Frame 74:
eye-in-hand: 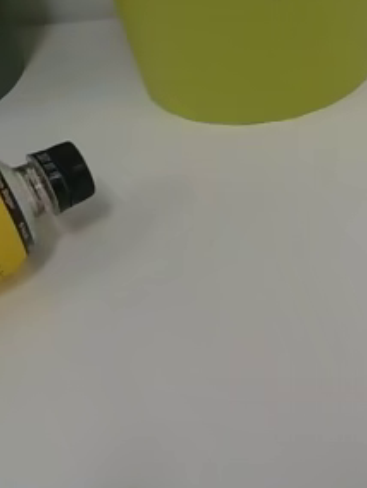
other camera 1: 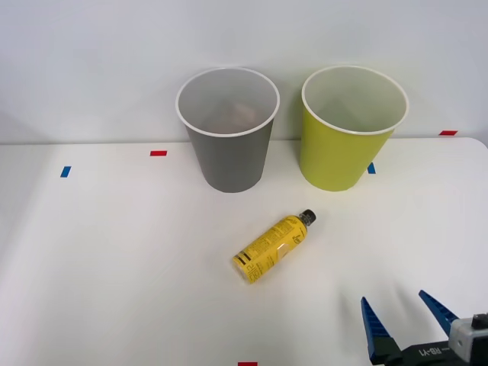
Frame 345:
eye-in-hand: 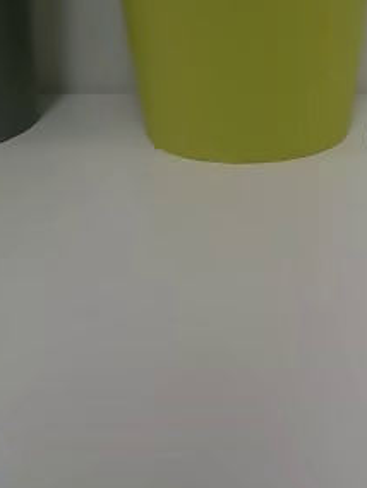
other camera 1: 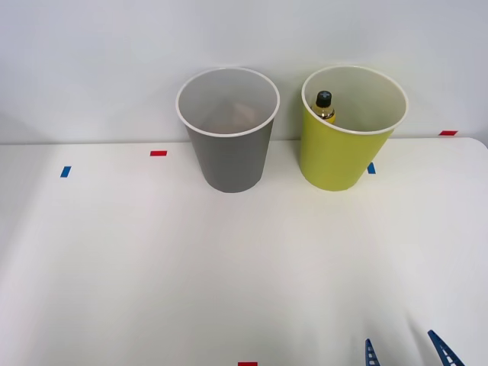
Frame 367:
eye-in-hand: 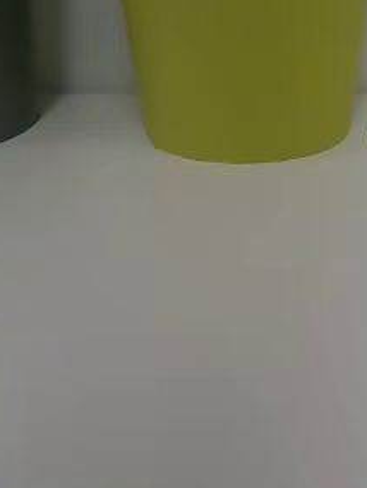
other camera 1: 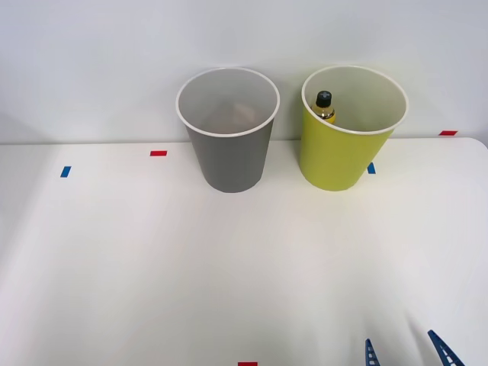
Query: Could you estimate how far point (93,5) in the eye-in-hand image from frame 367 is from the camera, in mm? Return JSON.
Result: {"estimate_mm": 606}
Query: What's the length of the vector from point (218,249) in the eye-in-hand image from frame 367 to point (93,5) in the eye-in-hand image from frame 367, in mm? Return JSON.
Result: {"estimate_mm": 342}
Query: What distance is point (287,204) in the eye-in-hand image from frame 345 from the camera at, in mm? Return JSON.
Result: {"estimate_mm": 400}
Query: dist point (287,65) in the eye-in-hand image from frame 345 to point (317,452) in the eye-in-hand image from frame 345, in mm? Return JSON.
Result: {"estimate_mm": 277}
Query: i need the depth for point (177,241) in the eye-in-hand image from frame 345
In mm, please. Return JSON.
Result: {"estimate_mm": 366}
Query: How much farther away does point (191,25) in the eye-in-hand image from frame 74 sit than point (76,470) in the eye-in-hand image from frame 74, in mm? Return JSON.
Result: {"estimate_mm": 118}
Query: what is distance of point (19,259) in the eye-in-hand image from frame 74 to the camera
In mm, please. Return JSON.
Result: {"estimate_mm": 318}
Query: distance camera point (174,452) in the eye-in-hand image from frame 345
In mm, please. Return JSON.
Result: {"estimate_mm": 231}
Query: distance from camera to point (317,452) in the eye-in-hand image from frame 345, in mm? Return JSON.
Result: {"estimate_mm": 225}
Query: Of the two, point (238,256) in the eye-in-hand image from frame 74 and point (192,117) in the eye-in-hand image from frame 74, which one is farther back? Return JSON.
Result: {"estimate": "point (192,117) in the eye-in-hand image from frame 74"}
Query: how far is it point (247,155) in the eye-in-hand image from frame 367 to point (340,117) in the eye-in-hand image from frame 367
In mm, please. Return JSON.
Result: {"estimate_mm": 76}
